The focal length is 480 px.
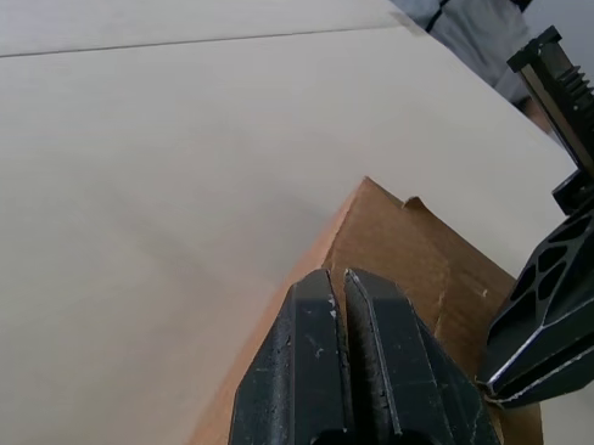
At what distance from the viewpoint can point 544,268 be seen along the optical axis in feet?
0.420

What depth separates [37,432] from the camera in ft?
0.385

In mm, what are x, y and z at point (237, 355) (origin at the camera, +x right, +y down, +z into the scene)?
(-20, 45, 162)

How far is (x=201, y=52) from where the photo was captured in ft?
0.940

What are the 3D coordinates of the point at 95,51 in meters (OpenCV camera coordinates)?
(-0.099, -0.084, 0.238)

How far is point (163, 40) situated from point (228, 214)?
0.129m

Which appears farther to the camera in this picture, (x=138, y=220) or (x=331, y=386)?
(x=138, y=220)

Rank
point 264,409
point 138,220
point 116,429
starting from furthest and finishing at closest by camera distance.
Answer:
point 138,220, point 116,429, point 264,409

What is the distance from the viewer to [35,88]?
0.202 m

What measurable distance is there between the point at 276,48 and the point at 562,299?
280 millimetres

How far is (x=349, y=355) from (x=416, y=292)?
2.10 inches

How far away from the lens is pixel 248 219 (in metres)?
0.211

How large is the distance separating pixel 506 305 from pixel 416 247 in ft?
0.094

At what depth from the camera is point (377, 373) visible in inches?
2.51

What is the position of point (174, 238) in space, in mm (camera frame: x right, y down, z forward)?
(-47, 6, 184)

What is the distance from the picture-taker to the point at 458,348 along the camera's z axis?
0.113 metres

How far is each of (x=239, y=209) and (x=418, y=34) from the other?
0.455 metres

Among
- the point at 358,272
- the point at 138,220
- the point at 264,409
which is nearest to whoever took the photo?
the point at 264,409

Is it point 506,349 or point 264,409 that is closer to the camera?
point 264,409

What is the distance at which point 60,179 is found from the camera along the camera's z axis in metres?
0.177

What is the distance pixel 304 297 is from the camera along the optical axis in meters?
0.077

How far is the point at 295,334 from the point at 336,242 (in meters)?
0.057

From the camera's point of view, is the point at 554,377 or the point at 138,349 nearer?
the point at 554,377
